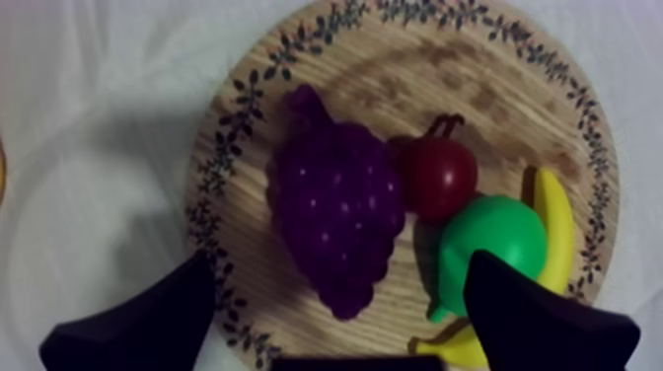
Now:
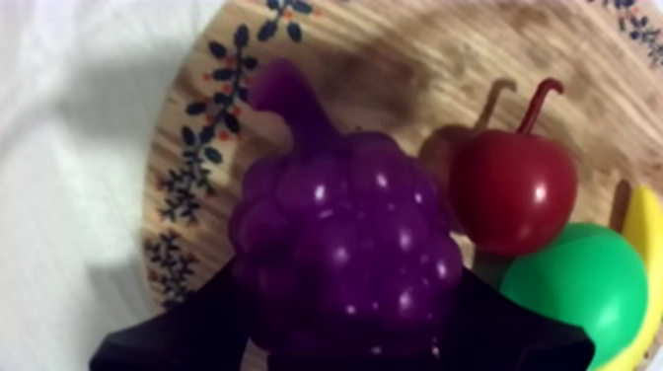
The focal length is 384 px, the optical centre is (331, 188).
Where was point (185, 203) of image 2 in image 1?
[216, 181]
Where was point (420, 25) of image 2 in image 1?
[366, 66]
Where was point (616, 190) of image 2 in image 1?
[524, 173]
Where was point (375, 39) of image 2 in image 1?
[337, 77]
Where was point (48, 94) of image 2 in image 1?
[116, 109]
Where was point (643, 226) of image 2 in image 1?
[544, 196]
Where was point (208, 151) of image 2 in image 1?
[232, 147]
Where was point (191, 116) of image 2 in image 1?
[221, 125]
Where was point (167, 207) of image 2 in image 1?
[203, 184]
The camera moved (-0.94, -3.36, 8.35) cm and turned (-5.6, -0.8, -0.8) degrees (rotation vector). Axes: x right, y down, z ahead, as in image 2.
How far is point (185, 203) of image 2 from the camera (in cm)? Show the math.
Match in image 1: (216, 181)
Lens distortion: too large to triangulate
Estimated depth ≈ 14.3 cm
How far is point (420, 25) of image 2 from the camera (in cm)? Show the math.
Match in image 1: (366, 66)
Lens distortion: too large to triangulate
Estimated depth ≈ 14.2 cm
